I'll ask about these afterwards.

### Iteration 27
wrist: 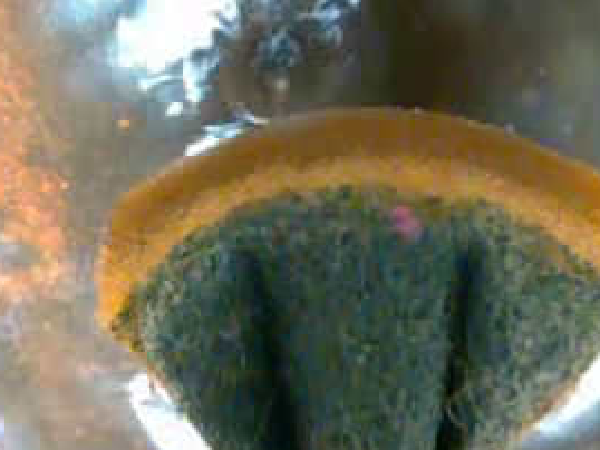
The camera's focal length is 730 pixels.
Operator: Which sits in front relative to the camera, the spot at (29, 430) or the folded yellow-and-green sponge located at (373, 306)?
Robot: folded yellow-and-green sponge located at (373, 306)

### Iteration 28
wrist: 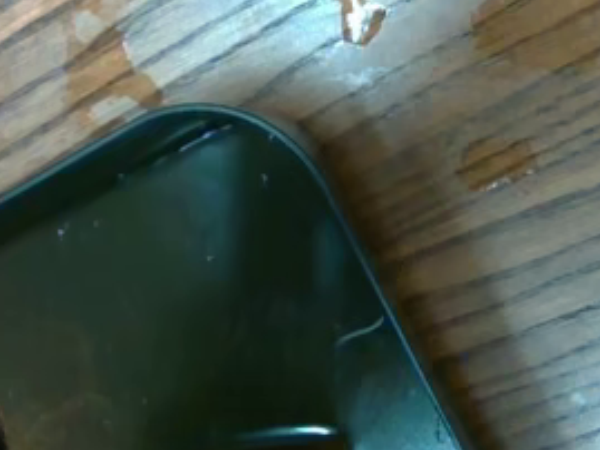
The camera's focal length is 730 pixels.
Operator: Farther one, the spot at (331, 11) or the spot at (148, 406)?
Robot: spot at (148, 406)
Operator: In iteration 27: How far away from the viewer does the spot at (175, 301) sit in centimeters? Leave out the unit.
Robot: 7.8

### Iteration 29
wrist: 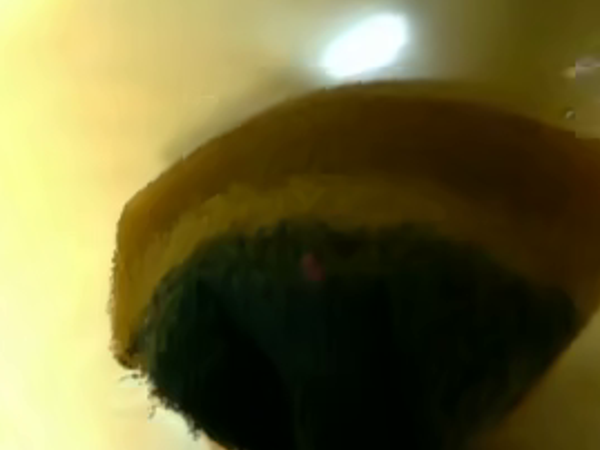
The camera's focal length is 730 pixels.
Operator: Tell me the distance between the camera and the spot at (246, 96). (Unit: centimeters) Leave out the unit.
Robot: 9.2
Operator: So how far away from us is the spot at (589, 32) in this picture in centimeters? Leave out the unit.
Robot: 8.1

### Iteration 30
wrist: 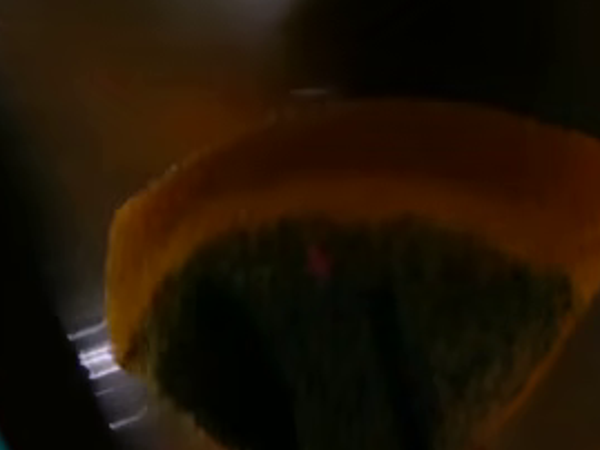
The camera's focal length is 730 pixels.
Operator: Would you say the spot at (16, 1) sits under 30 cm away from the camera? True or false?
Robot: True.
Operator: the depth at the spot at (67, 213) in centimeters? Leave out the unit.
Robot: 15.7
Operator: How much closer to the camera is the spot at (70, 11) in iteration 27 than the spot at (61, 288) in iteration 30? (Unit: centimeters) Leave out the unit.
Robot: 5.1
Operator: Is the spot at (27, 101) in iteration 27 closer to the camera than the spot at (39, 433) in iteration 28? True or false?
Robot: True.
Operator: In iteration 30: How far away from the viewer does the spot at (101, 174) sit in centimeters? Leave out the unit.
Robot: 15.1
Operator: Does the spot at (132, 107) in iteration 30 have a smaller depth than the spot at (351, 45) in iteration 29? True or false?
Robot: False.
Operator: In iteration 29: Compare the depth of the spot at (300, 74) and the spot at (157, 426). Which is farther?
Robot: spot at (157, 426)
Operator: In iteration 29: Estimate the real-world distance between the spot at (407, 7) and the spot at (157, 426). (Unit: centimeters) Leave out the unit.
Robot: 7.1
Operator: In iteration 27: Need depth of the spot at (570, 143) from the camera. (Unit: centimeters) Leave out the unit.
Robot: 12.0
